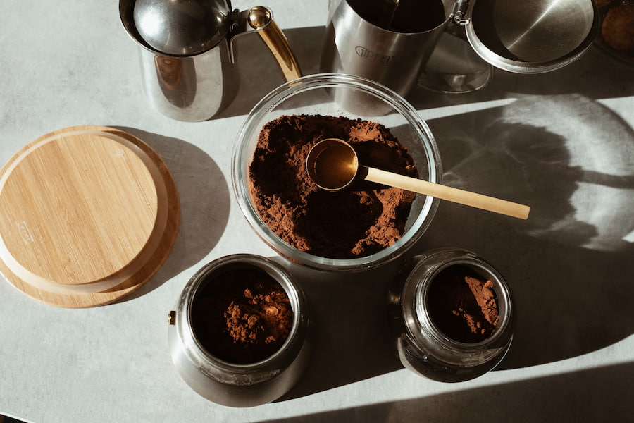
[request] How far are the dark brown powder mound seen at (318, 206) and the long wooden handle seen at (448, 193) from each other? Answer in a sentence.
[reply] The segment joining the dark brown powder mound seen at (318, 206) and the long wooden handle seen at (448, 193) has a length of 95 mm.
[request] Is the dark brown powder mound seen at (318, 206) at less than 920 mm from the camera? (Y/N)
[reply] Y
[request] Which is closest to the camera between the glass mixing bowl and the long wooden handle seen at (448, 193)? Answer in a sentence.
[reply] Out of the glass mixing bowl and the long wooden handle seen at (448, 193), closest to the camera is the long wooden handle.
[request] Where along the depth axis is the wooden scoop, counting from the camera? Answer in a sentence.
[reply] The z-distance from the camera to the wooden scoop is 472 mm.
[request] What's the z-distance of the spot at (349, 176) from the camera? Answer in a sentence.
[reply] The spot at (349, 176) appears at a camera distance of 471 mm.
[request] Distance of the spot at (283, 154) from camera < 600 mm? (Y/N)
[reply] Y
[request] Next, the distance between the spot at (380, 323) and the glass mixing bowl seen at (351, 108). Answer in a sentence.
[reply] The spot at (380, 323) and the glass mixing bowl seen at (351, 108) are 173 mm apart.
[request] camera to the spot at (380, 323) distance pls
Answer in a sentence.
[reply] Looking through the camera, the spot at (380, 323) is about 519 mm away.
